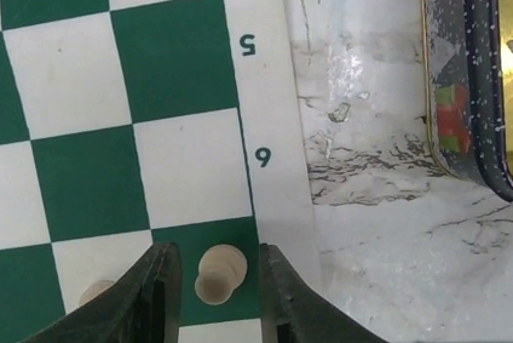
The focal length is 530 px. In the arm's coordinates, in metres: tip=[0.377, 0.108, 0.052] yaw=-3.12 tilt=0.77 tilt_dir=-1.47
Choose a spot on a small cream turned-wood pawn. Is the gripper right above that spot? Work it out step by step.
Small cream turned-wood pawn: pixel (224, 263)
Spot straight below the gripper: (229, 232)
Error right in the picture ~ -0.001 m
Error up in the picture ~ -0.009 m
Picture right, in the arm's axes = (cos(yaw), sin(yaw)) = (cos(-3.12), sin(-3.12)) = (-1.000, -0.022)
Picture up, in the arm's axes = (-sin(yaw), cos(yaw)) = (0.022, -1.000)
Move = error right * picture right + error up * picture up = -0.001 * (-1.000, -0.022) + (-0.009) * (0.022, -1.000) = (0.001, 0.009) m
Target = tip + move = (0.377, 0.108) + (0.001, 0.009) = (0.378, 0.117) m
Distance to move = sqrt(0.001**2 + 0.009**2) = 0.009 m
Lined up (within 0.02 m)? 0.009 < 0.02, so yes
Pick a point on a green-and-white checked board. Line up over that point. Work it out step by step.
Green-and-white checked board: pixel (10, 106)
Spot straight below the gripper: (229, 232)
Error right in the picture ~ -0.075 m
Error up in the picture ~ 0.045 m
Picture right, in the arm's axes = (cos(yaw), sin(yaw)) = (cos(-3.12), sin(-3.12)) = (-1.000, -0.022)
Picture up, in the arm's axes = (-sin(yaw), cos(yaw)) = (0.022, -1.000)
Move = error right * picture right + error up * picture up = -0.075 * (-1.000, -0.022) + 0.045 * (0.022, -1.000) = (0.076, -0.043) m
Target = tip + move = (0.377, 0.108) + (0.076, -0.043) = (0.453, 0.065) m
Distance to move = sqrt(0.076**2 + (-0.043)**2) = 0.087 m
Lined up already (within 0.02 m)? 0.087 >= 0.02, so no
